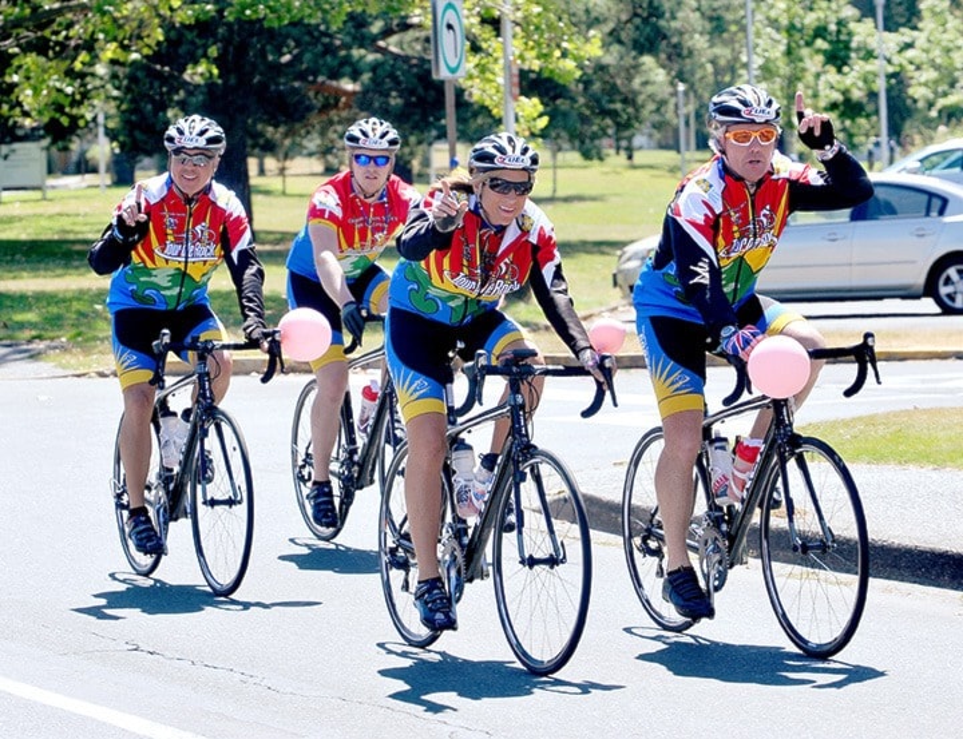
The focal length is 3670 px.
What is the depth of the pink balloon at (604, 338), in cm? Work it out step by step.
Opposite edges: (587, 333), (626, 333)
True span: about 14.4 cm
Apparent span = 626 - 587 = 39 px
Distance from the camera = focal length * true span / apparent span = 3670 * 14.4 / 39 = 1355.1 cm
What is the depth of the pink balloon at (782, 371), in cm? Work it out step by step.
Opposite edges: (778, 334), (778, 399)
True span: about 21.1 cm
Apparent span = 399 - 334 = 65 px
Distance from the camera = focal length * true span / apparent span = 3670 * 21.1 / 65 = 1191.3 cm
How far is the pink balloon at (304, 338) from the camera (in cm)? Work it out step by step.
Opposite edges: (304, 307), (304, 362)
True span: about 21.9 cm
Apparent span = 362 - 307 = 55 px
Distance from the camera = focal length * true span / apparent span = 3670 * 21.9 / 55 = 1461.3 cm
